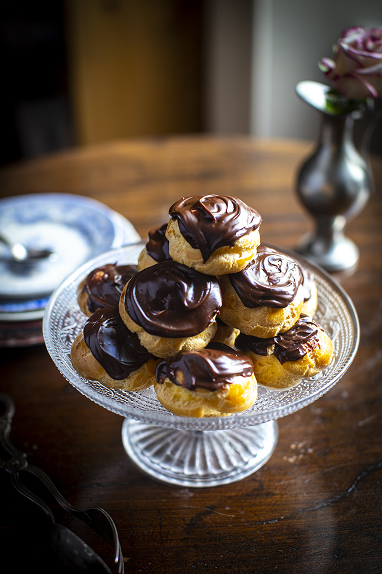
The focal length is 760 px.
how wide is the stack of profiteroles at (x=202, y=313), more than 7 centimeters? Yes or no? yes
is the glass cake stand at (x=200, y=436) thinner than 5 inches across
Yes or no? no
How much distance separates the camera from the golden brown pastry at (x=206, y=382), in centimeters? 45.9
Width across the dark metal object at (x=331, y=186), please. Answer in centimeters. 7.1
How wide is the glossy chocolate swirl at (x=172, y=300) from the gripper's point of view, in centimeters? 5.9
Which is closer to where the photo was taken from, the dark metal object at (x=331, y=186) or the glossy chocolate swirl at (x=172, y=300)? glossy chocolate swirl
